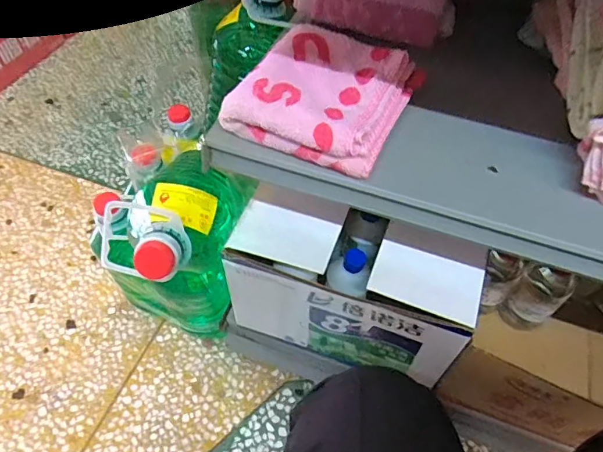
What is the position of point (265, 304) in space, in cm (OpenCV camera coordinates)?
(-5.1, 11.2, 65.5)

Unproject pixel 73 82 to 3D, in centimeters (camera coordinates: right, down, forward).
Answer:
(-67.2, -42.3, 136.5)

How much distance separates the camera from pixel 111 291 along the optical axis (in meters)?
0.96

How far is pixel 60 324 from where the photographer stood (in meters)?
0.92

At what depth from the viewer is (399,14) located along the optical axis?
545mm

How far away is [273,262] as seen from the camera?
1.881 ft

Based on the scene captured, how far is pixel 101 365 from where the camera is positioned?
868mm

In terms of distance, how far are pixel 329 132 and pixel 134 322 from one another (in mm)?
672

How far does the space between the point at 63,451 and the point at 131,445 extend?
0.366 ft

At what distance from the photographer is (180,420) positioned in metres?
0.82

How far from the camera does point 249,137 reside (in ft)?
1.56

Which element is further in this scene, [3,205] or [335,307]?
[3,205]

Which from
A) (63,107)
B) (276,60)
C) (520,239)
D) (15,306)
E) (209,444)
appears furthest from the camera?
(63,107)

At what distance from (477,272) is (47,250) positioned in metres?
0.90

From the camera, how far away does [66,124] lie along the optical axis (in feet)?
4.15

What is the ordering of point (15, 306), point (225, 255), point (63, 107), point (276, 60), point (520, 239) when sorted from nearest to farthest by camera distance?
point (520, 239), point (276, 60), point (225, 255), point (15, 306), point (63, 107)

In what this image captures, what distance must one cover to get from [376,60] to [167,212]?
0.28 m

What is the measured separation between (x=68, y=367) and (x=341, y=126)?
732 millimetres

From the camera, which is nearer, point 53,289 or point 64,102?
point 53,289

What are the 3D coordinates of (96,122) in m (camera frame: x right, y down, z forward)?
(-0.562, -0.283, 1.267)

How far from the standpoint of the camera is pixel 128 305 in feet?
3.10

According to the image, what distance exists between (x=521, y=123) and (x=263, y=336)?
19.46 inches

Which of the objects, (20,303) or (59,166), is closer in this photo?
(20,303)
